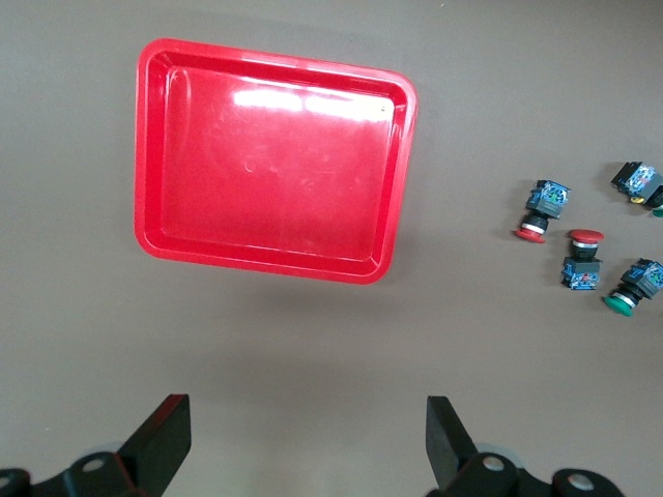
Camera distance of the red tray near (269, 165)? Its depth is about 51.8 cm.
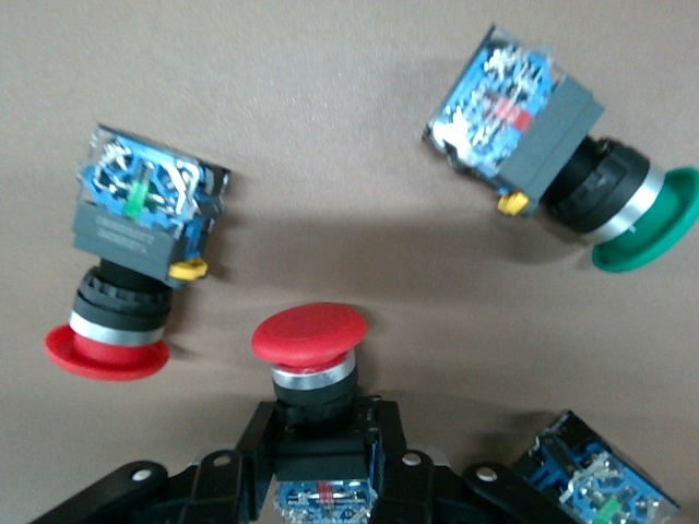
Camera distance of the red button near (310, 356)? Its depth is about 13.4 cm.
